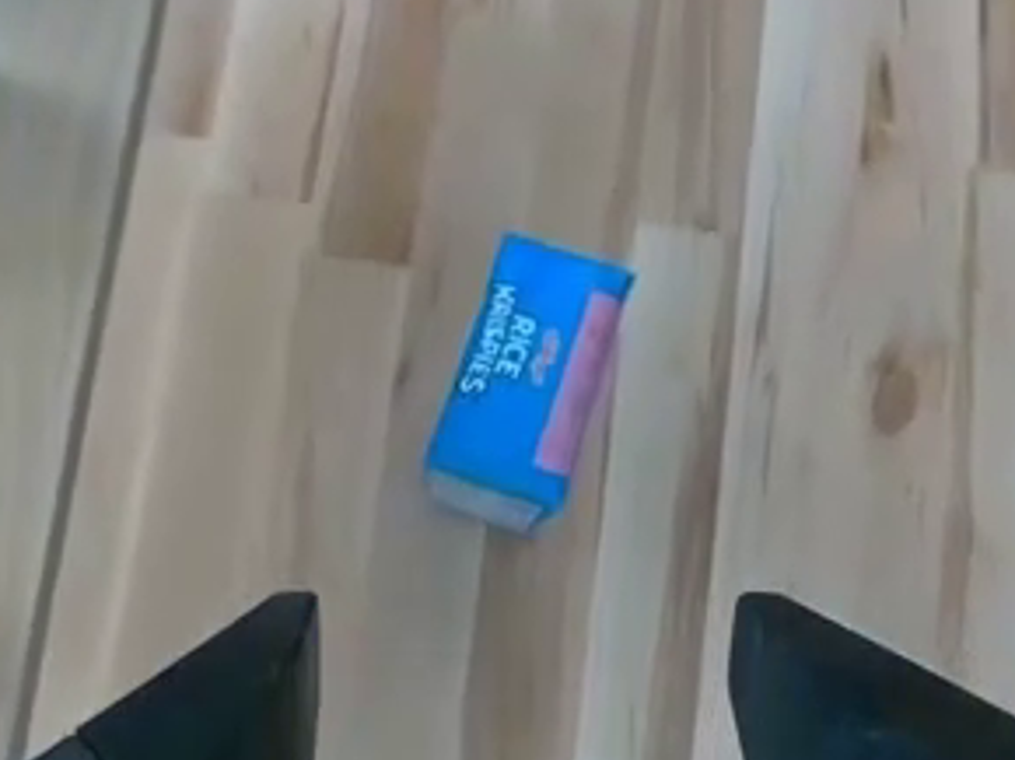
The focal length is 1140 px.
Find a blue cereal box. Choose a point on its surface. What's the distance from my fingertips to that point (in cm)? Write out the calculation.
Where the fingertips would meet: pixel (542, 649), depth ≈ 11.0 cm
Blue cereal box: pixel (544, 337), depth ≈ 32.7 cm
Forward = object depth - fingertip depth = 32.7 - 11.0 = 21.7 cm
Right of the fingertips ≈ 2.0 cm
Down from the fingertips ≈ -5.1 cm
Total distance = √(forward² + right² + down²) = √(21.7² + 2.0² + (-5.1)²) = 22.4 cm
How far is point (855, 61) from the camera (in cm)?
47.4
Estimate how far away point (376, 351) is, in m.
0.456
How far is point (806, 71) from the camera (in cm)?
47.3
